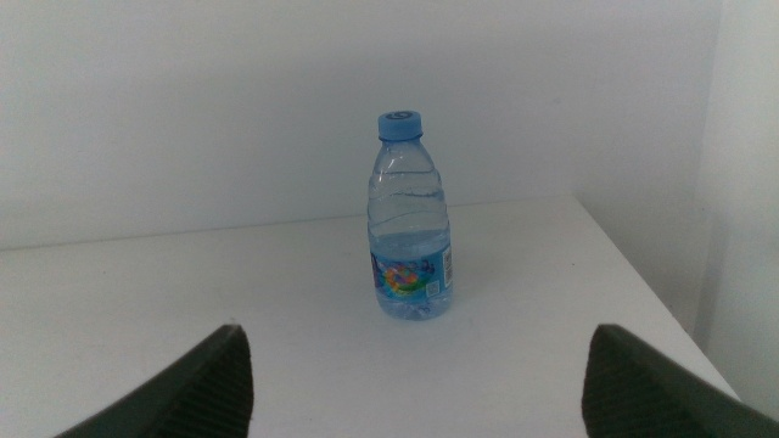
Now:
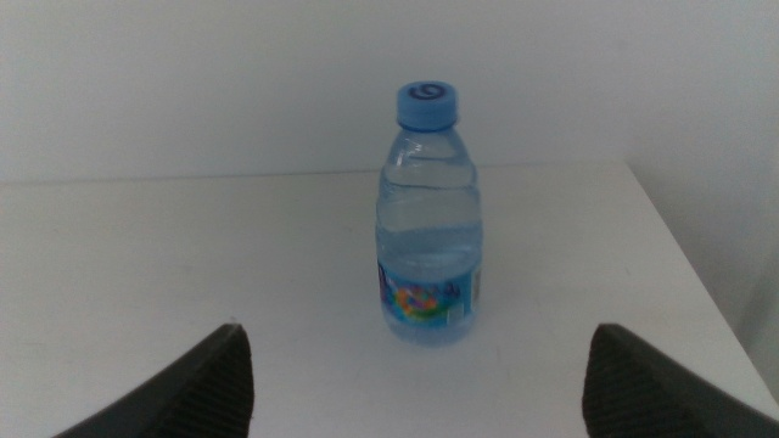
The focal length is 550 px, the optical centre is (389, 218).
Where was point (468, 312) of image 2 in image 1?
[443, 287]
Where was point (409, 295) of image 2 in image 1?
[395, 272]
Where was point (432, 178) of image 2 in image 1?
[406, 176]
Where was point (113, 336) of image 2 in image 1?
[157, 336]
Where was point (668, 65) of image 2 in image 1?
[593, 111]
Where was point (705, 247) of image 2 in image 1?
[653, 265]
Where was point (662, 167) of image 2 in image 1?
[603, 195]
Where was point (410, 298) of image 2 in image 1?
[396, 275]
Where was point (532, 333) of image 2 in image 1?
[497, 308]
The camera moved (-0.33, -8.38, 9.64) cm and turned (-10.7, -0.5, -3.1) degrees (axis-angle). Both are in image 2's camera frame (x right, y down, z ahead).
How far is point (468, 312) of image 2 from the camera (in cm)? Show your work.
Same point in image 1: (443, 287)
Lens distortion: small
Without the rotation = (443, 287) rotated by (10.7, 0.5, 3.1) degrees = (446, 187)
Shift in y = 187 − 312 = -125 px
Pixels from centre = 187 − 218 = -31 px
Depth = (focal length × move down − pixels from centre × move ahead) / shift = (550 × (-8.38) − (-31) × 9.64) / (-125) = (-4609 − (-298.84)) / (-125) = -4310.16 / (-125) = 34.5 cm
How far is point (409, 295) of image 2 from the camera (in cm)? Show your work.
Same point in image 1: (395, 272)
Lens distortion: small
Without the rotation = (395, 272) rotated by (10.7, 0.5, 3.1) degrees = (400, 169)
Shift in y = 169 − 295 = -126 px
Pixels from centre = 169 − 218 = -49 px
Depth = (focal length × move down − pixels from centre × move ahead) / shift = (550 × (-8.38) − (-49) × 9.64) / (-126) = (-4609 − (-472.36)) / (-126) = -4136.64 / (-126) = 32.8 cm
